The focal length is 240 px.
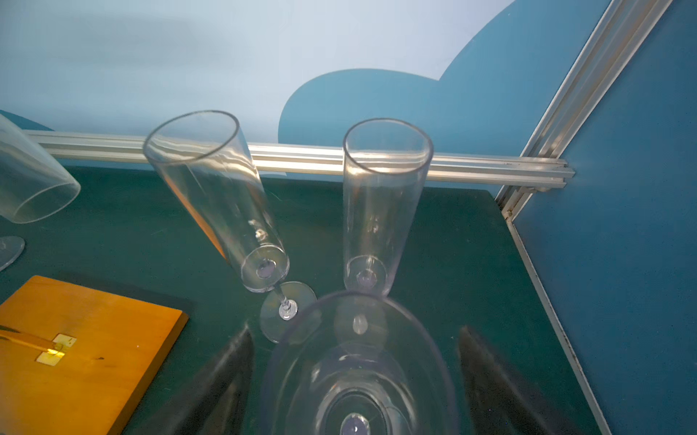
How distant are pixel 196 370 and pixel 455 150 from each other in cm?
44.6

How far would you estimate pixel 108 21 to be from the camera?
324 mm

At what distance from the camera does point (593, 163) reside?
303mm

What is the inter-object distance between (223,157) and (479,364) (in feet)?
0.46

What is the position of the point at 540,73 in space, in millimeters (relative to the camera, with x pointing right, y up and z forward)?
(247, 156, 314)

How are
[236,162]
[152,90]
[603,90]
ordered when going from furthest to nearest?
[152,90]
[603,90]
[236,162]

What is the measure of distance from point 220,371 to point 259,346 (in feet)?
0.80

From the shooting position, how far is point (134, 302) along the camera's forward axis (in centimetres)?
28.9

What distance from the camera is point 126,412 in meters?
0.23

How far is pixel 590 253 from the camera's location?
0.30 metres

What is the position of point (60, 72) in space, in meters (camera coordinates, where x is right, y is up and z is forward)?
(-0.455, 0.190, 0.382)

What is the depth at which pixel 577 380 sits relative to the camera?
0.26m

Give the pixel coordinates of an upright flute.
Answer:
[359, 361]

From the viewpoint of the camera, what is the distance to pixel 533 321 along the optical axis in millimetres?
305

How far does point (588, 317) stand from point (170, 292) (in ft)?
1.74

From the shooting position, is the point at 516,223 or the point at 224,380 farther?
the point at 516,223

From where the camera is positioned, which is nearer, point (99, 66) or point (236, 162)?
point (236, 162)

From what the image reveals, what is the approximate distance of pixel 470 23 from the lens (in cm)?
28.6
